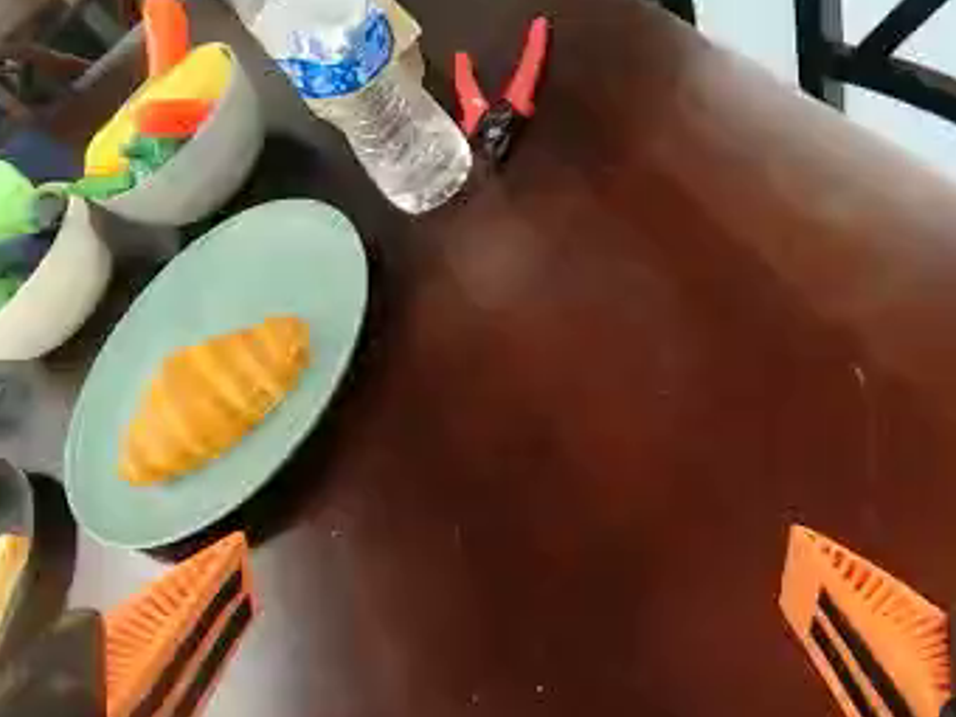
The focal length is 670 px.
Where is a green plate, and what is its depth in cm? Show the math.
Location: (316, 260)
Opposite edges: (93, 535), (343, 213)
Span in pixels = √((343 − 93)² + (535 − 213)²) = 408 px
Real span ≈ 24.9 cm
Depth = focal length × real span ÷ span in pixels = 670 × 24.9 ÷ 408 = 40.9 cm
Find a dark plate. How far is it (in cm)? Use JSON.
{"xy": [43, 597], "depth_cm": 42.4}
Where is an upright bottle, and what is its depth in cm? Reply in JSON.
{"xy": [327, 46], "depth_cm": 33.2}
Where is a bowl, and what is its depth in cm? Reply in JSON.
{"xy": [46, 313], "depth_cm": 52.1}
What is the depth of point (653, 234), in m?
0.34
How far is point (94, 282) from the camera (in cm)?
54.8
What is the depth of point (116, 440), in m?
0.45
